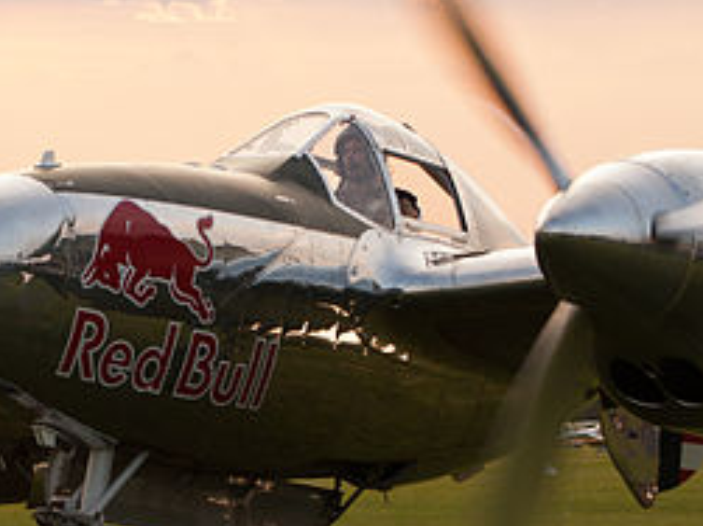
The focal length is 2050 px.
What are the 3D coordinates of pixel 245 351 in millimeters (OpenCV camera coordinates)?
(-603, 500, 11582)

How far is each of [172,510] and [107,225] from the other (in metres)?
2.17

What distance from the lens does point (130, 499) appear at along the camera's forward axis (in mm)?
12014

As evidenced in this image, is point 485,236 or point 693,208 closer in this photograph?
point 693,208

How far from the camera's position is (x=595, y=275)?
33.1ft

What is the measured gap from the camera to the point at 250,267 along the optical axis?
11.6m

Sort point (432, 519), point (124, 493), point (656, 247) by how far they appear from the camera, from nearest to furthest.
point (656, 247) < point (124, 493) < point (432, 519)

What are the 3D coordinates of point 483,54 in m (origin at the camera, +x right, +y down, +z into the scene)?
(0.79, -1.25, 12.43)

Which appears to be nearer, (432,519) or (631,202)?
(631,202)

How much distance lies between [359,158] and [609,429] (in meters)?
2.51

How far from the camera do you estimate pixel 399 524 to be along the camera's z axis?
129ft

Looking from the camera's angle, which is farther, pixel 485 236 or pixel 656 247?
pixel 485 236

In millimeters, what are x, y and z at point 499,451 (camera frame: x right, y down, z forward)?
(905, 1157, 12595)

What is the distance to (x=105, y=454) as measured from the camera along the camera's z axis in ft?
37.9

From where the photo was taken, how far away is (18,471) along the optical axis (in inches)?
562

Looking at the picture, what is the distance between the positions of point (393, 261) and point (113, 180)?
6.81ft

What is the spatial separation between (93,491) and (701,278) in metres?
3.65

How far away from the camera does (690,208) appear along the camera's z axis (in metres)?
10.2

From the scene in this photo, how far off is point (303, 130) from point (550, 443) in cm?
275

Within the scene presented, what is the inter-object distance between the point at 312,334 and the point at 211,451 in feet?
2.96

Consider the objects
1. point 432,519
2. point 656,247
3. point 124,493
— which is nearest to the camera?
point 656,247

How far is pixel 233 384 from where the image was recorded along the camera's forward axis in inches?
456

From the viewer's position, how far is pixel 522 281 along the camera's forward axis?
11.6m
